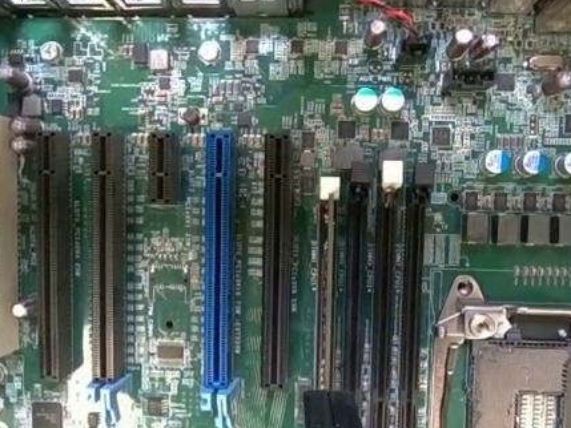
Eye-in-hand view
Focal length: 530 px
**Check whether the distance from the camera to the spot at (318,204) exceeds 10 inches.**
No.

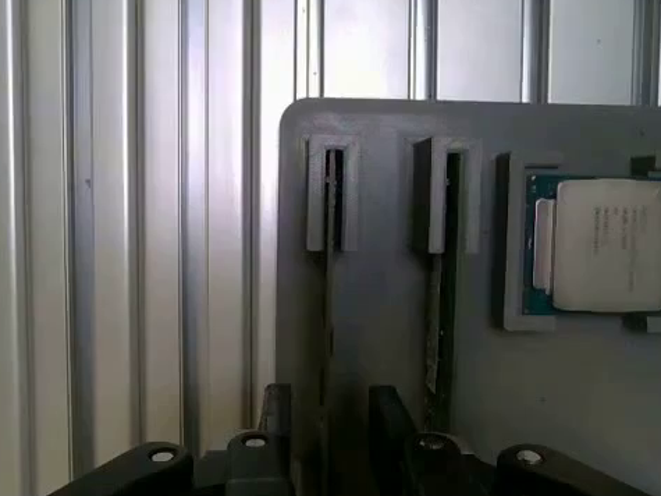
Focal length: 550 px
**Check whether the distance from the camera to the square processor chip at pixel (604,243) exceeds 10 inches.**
No.

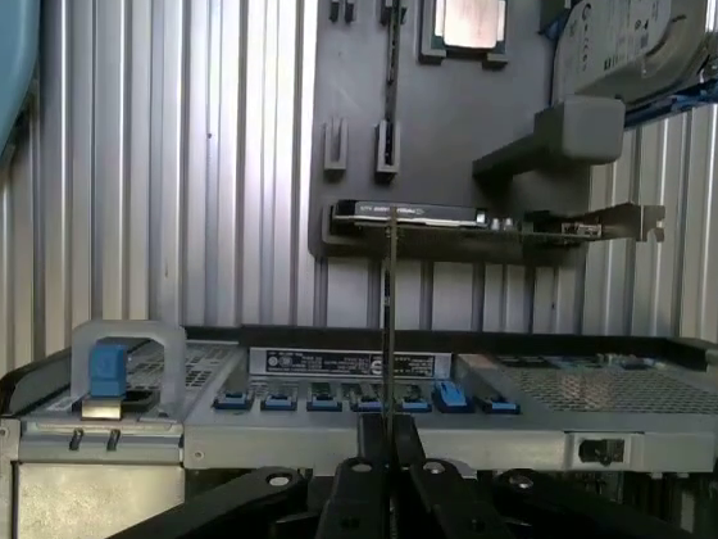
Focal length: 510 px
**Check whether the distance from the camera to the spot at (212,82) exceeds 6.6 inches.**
Yes.

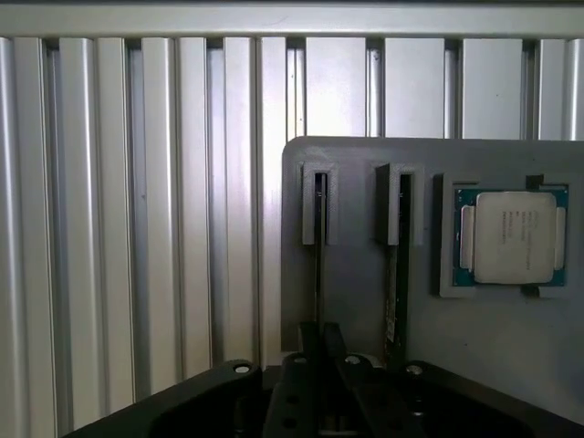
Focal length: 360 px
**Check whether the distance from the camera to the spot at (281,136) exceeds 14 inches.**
No.

